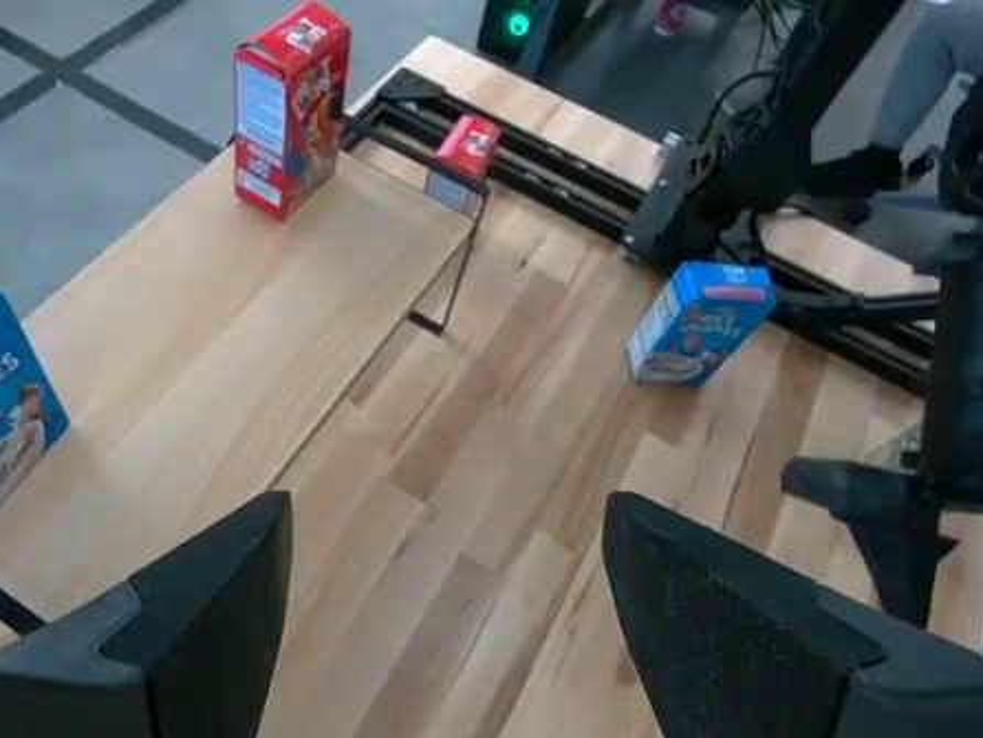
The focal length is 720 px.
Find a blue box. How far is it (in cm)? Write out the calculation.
Position in the image: (697, 320)
Opposite edges: (636, 379), (750, 265)
Size in the image = sqrt((750 - 636)**2 + (379 - 265)**2) = 161 px
True size ~ 13.9 cm
Distance = focal length * true size / size in the image = 720 * 13.9 / 161 = 62.2 cm
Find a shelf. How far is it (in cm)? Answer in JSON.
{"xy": [234, 331], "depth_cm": 47.3}
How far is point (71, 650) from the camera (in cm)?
6.0
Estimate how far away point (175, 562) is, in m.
0.079
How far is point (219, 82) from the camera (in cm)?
216.7
